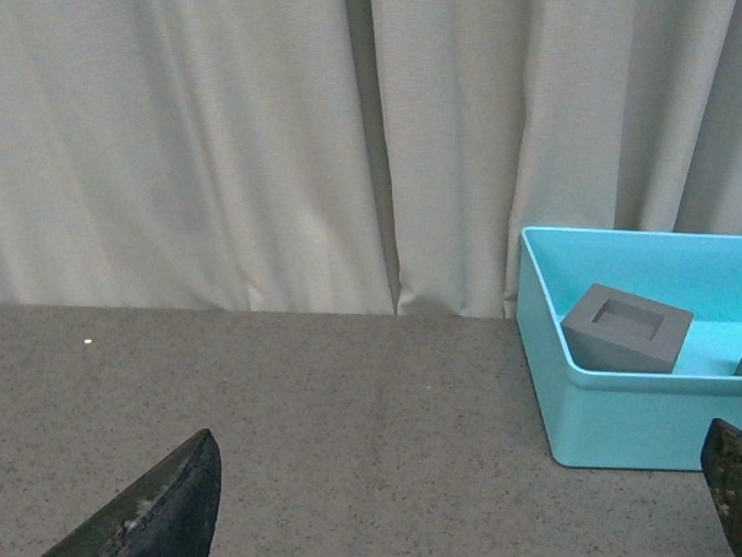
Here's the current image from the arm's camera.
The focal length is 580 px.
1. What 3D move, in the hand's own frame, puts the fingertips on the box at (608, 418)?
right: 0.140 m, down: 0.191 m and forward: 0.251 m
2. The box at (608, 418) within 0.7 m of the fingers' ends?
yes
